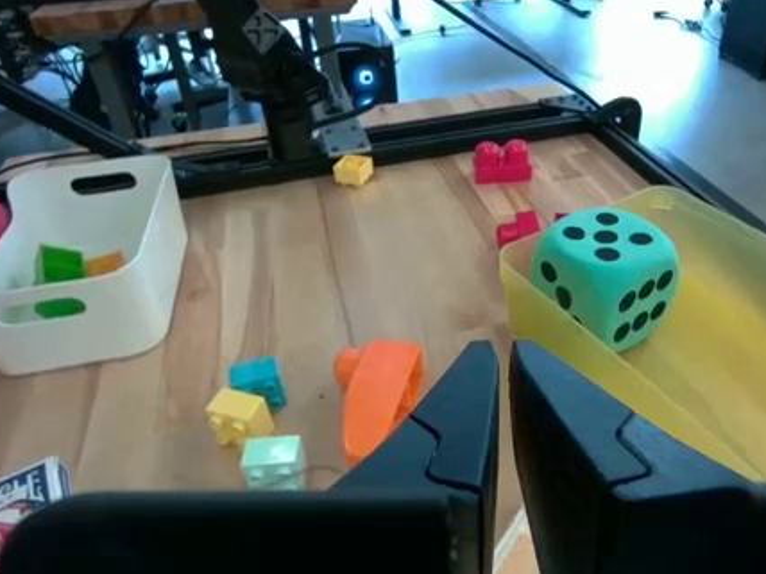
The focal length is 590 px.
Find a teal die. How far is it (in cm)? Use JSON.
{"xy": [605, 260], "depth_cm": 38.9}
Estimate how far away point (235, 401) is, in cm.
36.9
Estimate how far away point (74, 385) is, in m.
0.42
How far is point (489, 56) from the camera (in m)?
3.52
